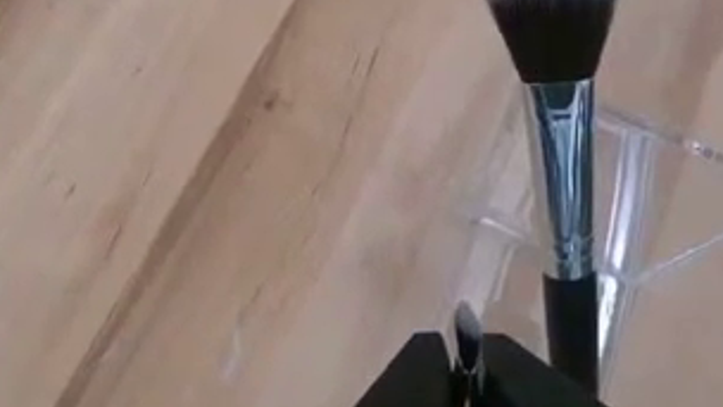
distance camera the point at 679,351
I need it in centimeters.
around 22.7 centimeters

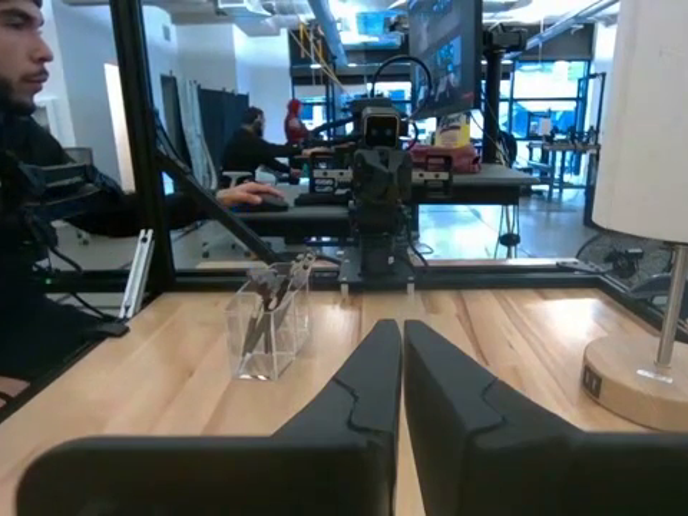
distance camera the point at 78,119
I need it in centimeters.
around 501.0 centimeters

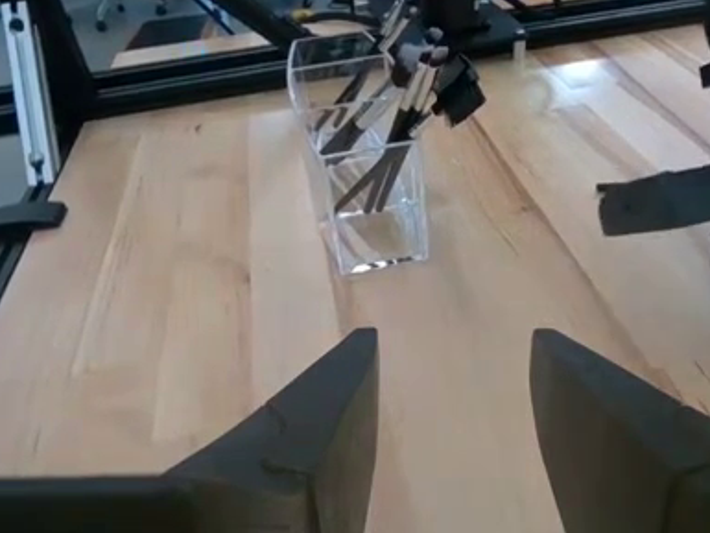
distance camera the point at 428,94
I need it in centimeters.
around 28.0 centimeters

